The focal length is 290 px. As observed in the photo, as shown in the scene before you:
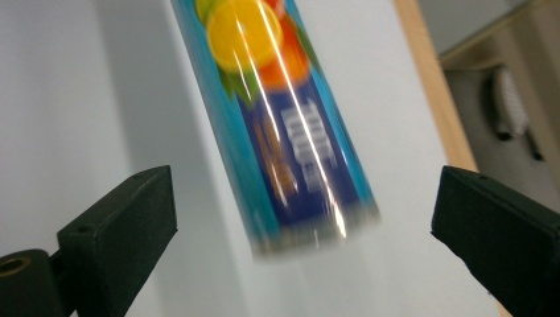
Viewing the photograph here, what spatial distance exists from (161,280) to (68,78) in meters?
0.173

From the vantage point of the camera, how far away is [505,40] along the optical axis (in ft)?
3.529

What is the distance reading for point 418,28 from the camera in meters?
0.436

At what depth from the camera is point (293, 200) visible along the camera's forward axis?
0.113 m

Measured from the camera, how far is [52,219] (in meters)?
0.198

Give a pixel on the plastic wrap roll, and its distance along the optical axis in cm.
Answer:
(278,119), 11.6 cm

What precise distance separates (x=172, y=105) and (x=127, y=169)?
0.067 metres

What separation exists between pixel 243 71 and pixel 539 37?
133.0 cm

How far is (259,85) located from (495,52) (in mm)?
1505

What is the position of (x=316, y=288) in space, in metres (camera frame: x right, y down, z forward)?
(0.034, 0.122, 0.268)

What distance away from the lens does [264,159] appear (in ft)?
0.378

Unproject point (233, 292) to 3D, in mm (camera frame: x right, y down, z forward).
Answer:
(-38, 111, 237)

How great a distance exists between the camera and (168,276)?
0.219 metres

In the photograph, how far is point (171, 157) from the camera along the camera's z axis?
241mm

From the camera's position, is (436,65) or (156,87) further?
(436,65)

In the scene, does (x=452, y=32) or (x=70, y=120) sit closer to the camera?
(x=70, y=120)

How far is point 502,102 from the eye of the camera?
1391mm
